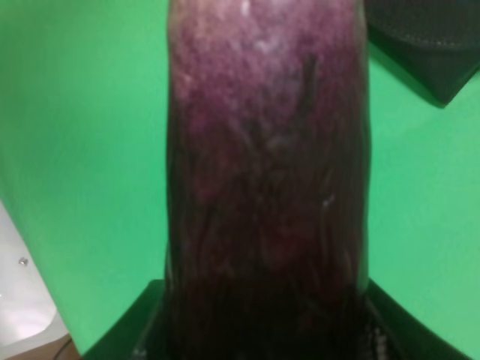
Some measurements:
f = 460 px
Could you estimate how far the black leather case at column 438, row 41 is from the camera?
About 249 mm
